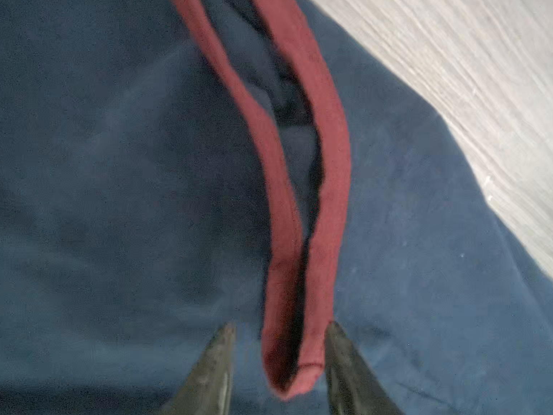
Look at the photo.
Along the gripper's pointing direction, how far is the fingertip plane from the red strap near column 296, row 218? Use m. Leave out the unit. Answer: 0.044
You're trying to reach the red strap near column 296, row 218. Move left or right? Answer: right
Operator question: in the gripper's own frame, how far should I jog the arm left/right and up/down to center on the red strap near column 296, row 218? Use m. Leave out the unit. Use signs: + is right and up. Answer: [0.012, 0.027]
